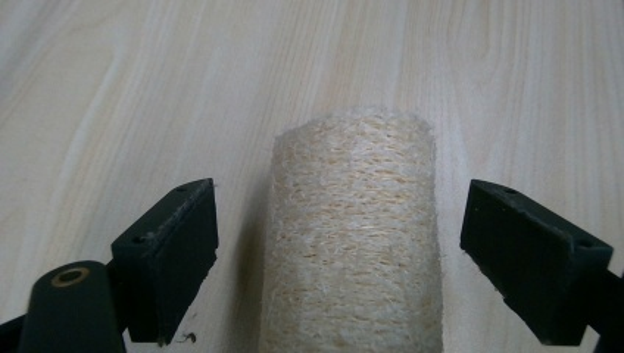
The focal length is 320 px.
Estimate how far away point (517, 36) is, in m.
0.149
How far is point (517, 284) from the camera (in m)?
0.074
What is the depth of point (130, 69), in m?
0.137
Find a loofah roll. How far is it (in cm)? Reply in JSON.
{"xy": [352, 294], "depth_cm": 6.8}
